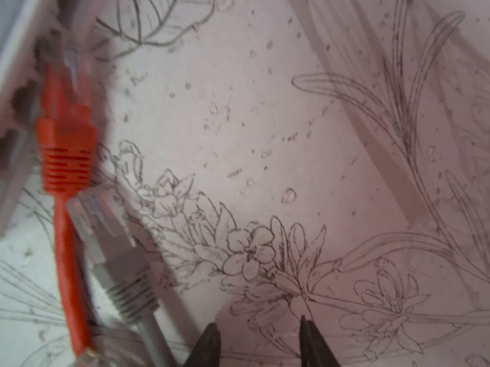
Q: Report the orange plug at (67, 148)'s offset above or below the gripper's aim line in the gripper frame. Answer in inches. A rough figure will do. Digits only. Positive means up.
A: +3
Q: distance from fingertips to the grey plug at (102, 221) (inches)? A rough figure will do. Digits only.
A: 3
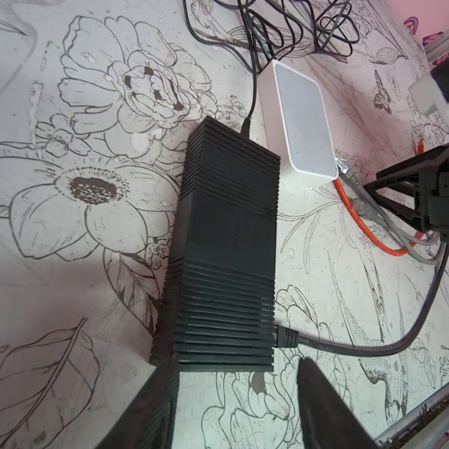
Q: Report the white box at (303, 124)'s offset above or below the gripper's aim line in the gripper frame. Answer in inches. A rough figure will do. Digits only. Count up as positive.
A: +2
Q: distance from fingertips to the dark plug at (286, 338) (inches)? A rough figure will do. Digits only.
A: 4
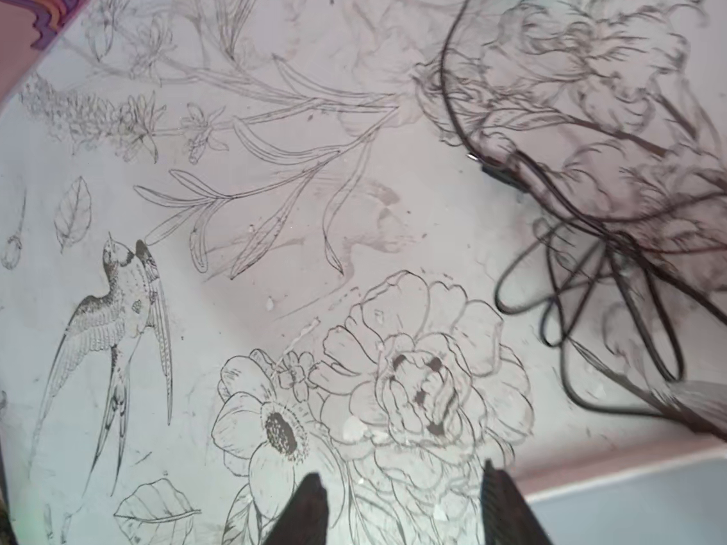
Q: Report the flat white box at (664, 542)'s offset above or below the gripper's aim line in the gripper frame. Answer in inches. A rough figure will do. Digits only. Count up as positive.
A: -3
